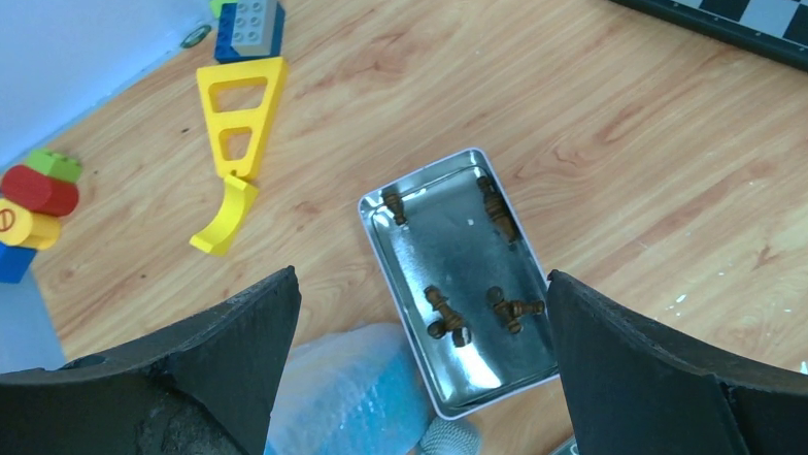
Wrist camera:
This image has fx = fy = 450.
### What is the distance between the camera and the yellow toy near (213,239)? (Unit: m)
0.420

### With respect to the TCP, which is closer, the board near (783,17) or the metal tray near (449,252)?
metal tray

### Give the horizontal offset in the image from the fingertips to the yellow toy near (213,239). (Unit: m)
0.200 to the left

